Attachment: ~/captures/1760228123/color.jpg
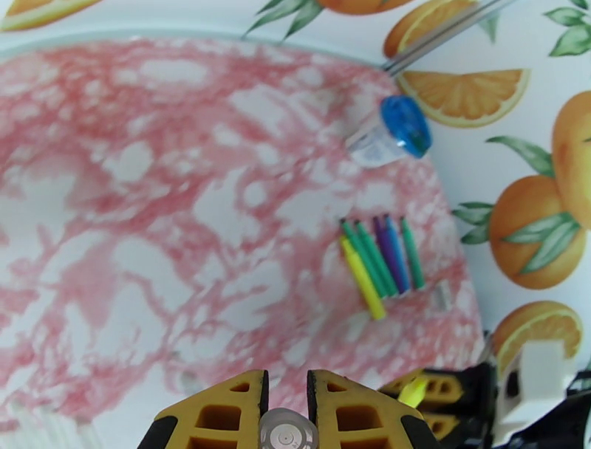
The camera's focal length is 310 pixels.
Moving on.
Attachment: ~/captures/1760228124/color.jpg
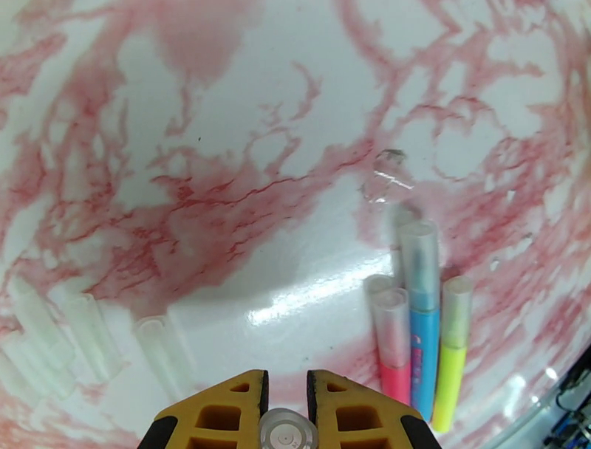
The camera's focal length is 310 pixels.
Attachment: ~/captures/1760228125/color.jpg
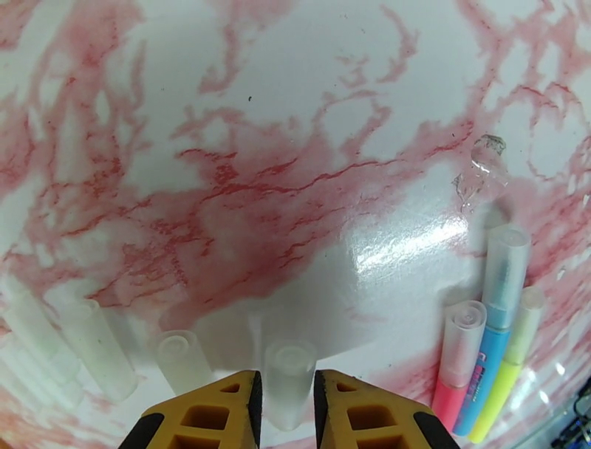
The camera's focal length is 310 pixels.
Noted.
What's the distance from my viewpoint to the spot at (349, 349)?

98 millimeters.

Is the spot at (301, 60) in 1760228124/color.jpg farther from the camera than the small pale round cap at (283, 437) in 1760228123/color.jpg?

Yes.

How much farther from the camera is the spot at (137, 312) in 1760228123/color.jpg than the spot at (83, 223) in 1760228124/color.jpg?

137 millimeters.

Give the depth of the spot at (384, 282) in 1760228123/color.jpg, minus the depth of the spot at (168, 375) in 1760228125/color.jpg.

306 millimeters.

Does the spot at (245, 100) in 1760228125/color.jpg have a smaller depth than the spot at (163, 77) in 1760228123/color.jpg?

Yes.

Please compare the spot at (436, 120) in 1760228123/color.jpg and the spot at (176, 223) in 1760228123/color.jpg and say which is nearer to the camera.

The spot at (176, 223) in 1760228123/color.jpg.

